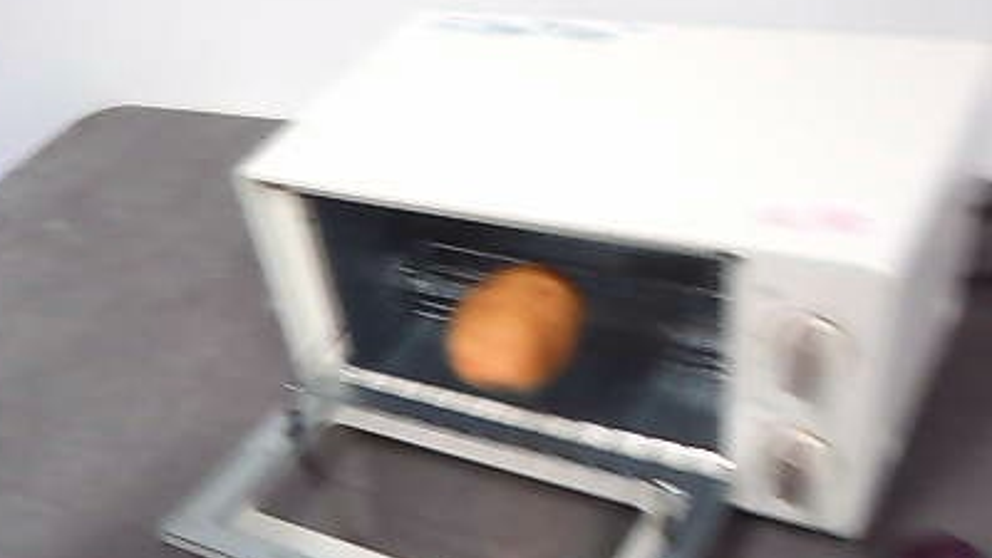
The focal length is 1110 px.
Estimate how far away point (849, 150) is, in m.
0.537
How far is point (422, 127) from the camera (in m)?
0.633
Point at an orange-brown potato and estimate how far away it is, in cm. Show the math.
Pixel: (517, 323)
Edge pixels: (450, 328), (581, 328)
Size in pixels = 581 − 450 = 131 px
Actual size ≈ 7.4 cm
Depth = focal length × actual size / size in pixels = 1110 × 7.4 / 131 = 62.7 cm
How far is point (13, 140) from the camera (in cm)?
131.0
